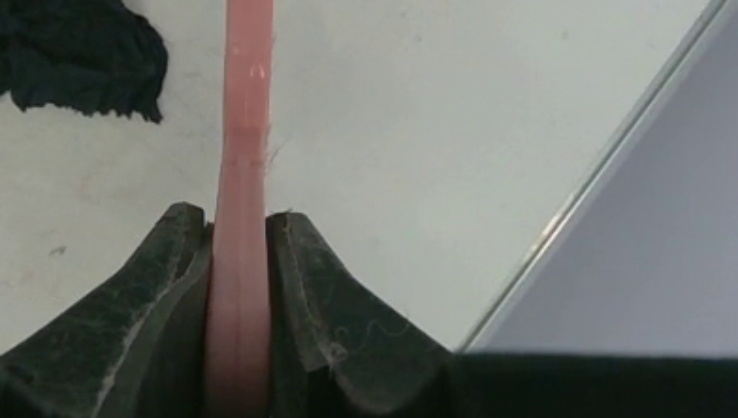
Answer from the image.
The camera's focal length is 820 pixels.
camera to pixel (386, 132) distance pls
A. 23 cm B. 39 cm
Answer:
B.
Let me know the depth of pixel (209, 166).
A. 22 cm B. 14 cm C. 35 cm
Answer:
C.
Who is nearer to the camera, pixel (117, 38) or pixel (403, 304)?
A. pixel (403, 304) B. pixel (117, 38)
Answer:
B.
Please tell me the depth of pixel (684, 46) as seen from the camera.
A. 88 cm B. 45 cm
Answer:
B.
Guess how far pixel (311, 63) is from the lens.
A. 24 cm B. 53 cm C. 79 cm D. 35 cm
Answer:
D.
